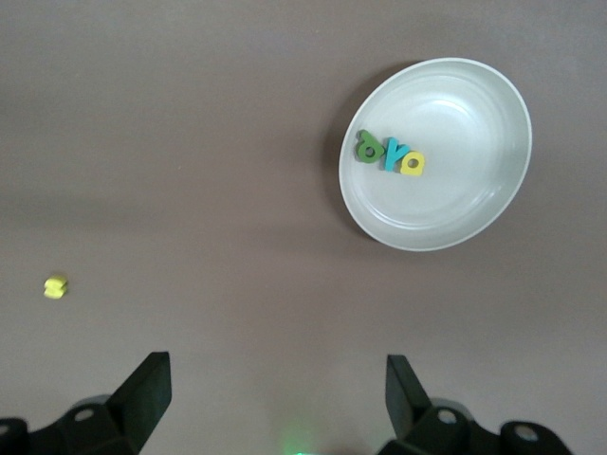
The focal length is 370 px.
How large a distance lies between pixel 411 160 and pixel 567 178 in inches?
7.44

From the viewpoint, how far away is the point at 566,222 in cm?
43.6

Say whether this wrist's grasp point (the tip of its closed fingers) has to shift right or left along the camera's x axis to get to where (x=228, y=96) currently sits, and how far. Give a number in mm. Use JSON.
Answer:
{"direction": "left", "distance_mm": 64}

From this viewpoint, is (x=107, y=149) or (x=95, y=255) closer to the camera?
(x=107, y=149)

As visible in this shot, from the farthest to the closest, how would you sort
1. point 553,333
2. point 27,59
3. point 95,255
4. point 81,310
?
point 553,333
point 81,310
point 95,255
point 27,59

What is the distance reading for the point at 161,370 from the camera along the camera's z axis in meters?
0.141

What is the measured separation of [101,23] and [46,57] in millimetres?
61

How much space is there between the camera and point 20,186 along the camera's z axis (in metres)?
0.376

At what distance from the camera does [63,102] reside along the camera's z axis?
345 mm

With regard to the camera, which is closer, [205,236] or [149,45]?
[149,45]

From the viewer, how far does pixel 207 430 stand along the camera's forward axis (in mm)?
549

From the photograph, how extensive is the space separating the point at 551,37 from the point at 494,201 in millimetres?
165

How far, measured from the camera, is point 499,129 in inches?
14.69

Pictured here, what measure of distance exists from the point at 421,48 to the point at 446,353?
39.4 cm

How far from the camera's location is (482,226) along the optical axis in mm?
406

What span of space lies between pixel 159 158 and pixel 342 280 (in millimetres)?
249

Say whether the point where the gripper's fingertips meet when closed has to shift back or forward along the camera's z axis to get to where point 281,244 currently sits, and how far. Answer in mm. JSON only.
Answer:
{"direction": "forward", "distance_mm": 260}

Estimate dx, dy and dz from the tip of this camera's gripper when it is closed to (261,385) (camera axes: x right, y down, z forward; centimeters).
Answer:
(-5.2, 16.1, 35.3)

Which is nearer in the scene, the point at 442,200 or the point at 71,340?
the point at 442,200

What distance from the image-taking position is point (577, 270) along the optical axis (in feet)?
1.534

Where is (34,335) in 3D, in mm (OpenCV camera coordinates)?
(-340, 133, 455)

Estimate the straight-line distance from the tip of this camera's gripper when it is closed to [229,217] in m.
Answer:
0.263

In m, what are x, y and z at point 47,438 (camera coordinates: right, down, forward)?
(-0.072, 0.059, 0.102)

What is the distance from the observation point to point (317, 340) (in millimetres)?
489

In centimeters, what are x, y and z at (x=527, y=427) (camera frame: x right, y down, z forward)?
(5.9, 5.3, 9.7)

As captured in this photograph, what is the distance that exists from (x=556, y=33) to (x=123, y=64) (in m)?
0.410

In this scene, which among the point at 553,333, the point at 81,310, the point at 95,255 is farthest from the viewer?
the point at 553,333
